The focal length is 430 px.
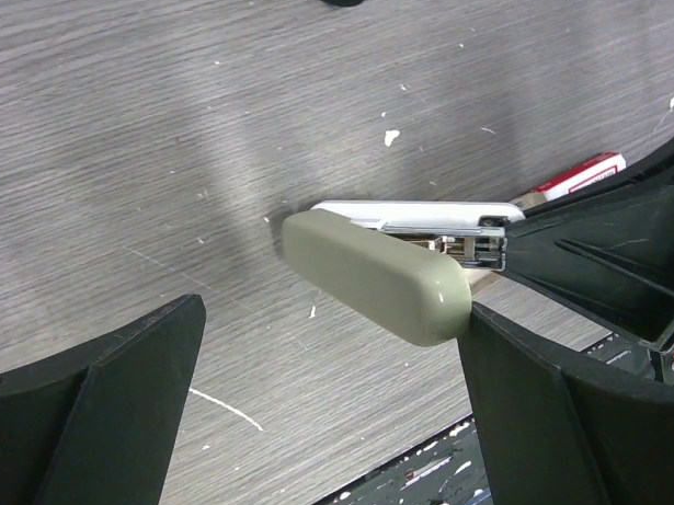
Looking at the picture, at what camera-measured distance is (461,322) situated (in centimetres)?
13.0

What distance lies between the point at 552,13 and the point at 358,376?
9.83 inches

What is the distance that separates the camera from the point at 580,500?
77 mm

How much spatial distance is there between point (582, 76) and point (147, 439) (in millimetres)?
312

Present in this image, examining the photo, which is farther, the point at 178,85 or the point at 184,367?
the point at 178,85

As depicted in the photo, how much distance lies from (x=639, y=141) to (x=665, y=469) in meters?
0.32

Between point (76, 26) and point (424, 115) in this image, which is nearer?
point (76, 26)

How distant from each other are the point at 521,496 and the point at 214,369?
6.60 inches

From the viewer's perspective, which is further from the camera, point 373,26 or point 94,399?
point 373,26

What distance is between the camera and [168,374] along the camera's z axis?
11.7cm

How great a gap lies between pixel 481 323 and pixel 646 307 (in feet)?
0.32

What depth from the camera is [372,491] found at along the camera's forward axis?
0.27 metres

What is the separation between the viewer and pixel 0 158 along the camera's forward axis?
0.18m

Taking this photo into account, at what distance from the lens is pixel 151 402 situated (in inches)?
4.20

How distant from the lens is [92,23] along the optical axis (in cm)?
18.4

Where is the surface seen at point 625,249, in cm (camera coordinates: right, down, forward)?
(11.4, -0.1, 17.0)

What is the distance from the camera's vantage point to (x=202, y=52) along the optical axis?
0.20 metres

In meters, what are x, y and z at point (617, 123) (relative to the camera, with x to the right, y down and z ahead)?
(0.192, -0.088, 0.293)

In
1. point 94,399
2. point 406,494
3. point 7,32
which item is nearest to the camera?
point 94,399

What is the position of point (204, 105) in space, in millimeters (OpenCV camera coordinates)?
(-63, -70, 205)

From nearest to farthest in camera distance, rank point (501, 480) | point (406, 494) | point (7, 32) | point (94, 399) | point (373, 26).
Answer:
point (94, 399), point (501, 480), point (7, 32), point (373, 26), point (406, 494)

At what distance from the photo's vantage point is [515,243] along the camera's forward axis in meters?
0.18

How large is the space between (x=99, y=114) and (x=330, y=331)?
0.16 metres
